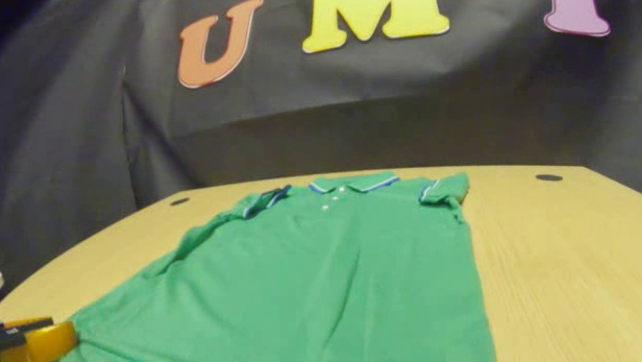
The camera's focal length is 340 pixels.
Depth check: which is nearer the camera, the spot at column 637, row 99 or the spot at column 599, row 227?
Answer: The spot at column 599, row 227.
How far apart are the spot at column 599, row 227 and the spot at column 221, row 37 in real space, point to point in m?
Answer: 1.052 m.
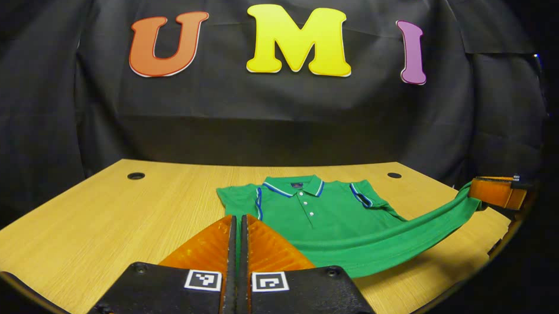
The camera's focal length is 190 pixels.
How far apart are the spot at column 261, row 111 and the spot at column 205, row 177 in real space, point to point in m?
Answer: 0.307 m.
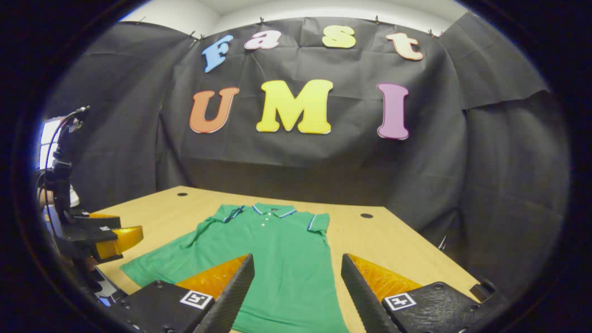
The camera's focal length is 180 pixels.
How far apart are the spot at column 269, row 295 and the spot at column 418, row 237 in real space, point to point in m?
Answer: 0.518 m.
